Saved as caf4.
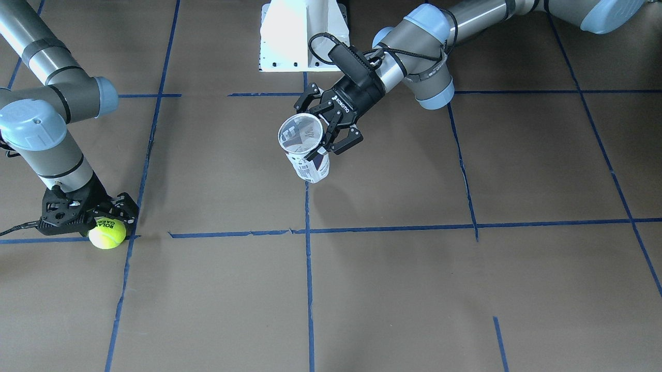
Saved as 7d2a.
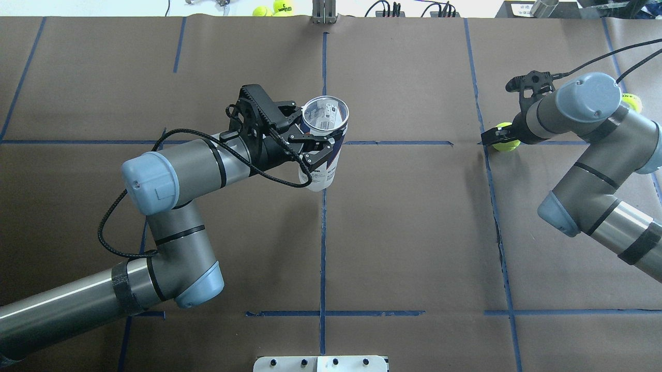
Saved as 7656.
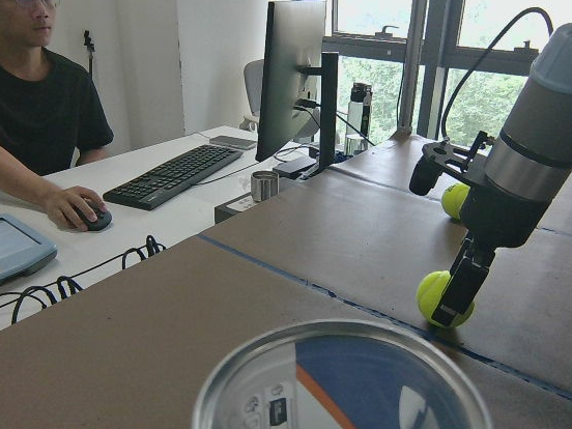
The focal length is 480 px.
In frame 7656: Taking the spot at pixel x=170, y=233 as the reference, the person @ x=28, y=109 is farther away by 247 mm.
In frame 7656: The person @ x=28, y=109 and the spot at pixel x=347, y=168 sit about 832 mm from each other.
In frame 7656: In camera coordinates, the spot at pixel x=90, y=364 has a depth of 521 mm.
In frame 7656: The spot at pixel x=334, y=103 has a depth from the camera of 1196 mm.
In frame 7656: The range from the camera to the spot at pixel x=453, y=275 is 529 mm.
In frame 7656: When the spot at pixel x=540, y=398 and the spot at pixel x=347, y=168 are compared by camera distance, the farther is the spot at pixel x=347, y=168.
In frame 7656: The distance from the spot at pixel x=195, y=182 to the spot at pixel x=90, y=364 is 766 mm.
